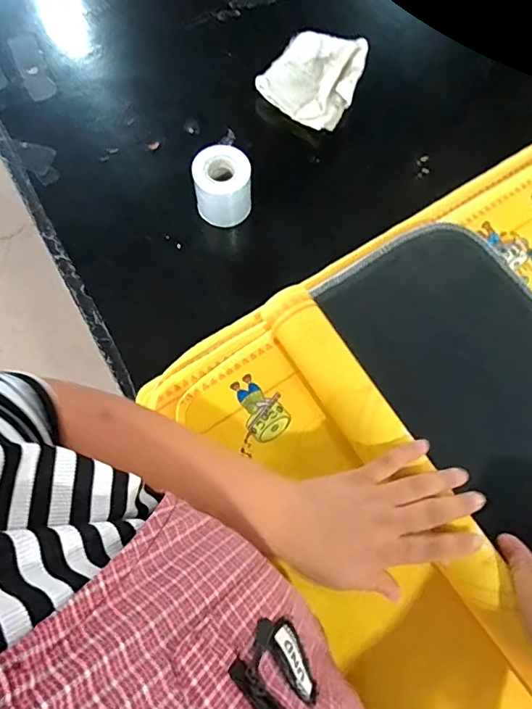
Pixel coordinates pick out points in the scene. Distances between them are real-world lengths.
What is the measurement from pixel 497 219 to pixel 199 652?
0.560 metres

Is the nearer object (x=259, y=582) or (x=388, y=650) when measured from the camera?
(x=259, y=582)

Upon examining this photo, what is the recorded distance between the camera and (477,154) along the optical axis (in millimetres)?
628

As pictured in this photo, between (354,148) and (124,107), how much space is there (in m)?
0.320

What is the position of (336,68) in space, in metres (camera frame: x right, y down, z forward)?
(0.091, -0.370, 0.615)

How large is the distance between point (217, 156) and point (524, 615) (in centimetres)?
53.1

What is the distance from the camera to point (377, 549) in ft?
1.267

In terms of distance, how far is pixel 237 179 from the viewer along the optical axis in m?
0.544

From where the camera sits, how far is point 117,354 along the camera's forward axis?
0.530 meters

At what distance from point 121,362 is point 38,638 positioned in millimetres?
386

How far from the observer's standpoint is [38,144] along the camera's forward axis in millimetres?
622

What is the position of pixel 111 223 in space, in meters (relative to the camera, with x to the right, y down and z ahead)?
(-0.191, -0.162, 0.589)

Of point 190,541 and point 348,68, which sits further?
point 348,68

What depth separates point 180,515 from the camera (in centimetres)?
25.5

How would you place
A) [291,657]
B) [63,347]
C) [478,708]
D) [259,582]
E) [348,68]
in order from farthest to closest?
1. [63,347]
2. [348,68]
3. [478,708]
4. [259,582]
5. [291,657]

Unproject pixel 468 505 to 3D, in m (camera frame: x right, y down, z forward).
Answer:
(0.175, 0.130, 0.410)

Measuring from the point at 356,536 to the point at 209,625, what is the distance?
0.201m

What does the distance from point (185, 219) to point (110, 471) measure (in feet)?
1.341

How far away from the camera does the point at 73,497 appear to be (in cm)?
23.2

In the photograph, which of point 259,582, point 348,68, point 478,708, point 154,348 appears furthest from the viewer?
point 348,68

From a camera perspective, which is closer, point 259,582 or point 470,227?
point 259,582

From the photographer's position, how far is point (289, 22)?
711 millimetres

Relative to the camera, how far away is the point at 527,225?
570 millimetres
